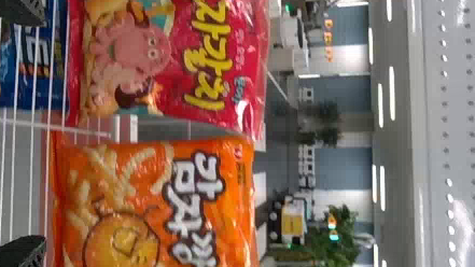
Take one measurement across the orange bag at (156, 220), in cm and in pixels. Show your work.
Actual size ~ 20.6 cm
Edge pixels: (53, 218), (253, 222)
Size in the image = sqrt((253 - 53)**2 + (222 - 218)**2) = 200 px
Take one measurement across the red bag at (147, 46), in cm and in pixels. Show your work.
Actual size ~ 20.7 cm
Edge pixels: (71, 41), (266, 56)
Size in the image = sqrt((266 - 71)**2 + (56 - 41)**2) = 196 px
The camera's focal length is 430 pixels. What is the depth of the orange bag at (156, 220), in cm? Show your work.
Depth = focal length * actual size / size in the image = 430 * 20.6 / 200 = 44.3 cm
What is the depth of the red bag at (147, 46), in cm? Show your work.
Depth = focal length * actual size / size in the image = 430 * 20.7 / 196 = 45.4 cm
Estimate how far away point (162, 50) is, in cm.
42.4
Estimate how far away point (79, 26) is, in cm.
42.4
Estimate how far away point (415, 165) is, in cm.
42.7
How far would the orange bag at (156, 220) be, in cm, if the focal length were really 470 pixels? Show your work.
Depth = focal length * actual size / size in the image = 470 * 20.6 / 200 = 48.4 cm
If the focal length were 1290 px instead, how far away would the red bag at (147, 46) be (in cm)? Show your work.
Depth = focal length * actual size / size in the image = 1290 * 20.7 / 196 = 136.2 cm
